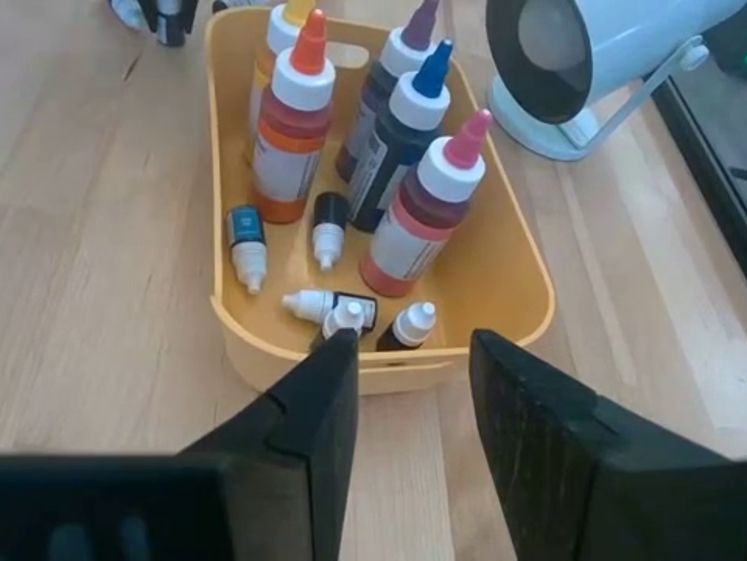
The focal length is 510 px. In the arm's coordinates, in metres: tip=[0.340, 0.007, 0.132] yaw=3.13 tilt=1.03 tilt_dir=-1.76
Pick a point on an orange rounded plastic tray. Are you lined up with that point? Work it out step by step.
Orange rounded plastic tray: at (522, 267)
Spot straight below the gripper: (297, 515)
Gap right in the picture: about 0.085 m
Gap up in the picture: about 0.098 m
Picture right, in the arm's axes = (cos(yaw), sin(yaw)) = (cos(3.13), sin(3.13)) = (-1.000, 0.012)
Picture up, in the arm's axes = (-sin(yaw), cos(yaw)) = (-0.012, -1.000)
Move = gap right * picture right + gap up * picture up = 0.085 * (-1.000, 0.012) + 0.098 * (-0.012, -1.000) = (-0.086, -0.097) m
Target = tip + move = (0.340, 0.007) + (-0.086, -0.097) = (0.254, -0.090) m
Length of the move = sqrt((-0.086)^2 + (-0.097)^2) = 0.130 m
Lined up (within 0.02 m)? 0.130 >= 0.02, so no
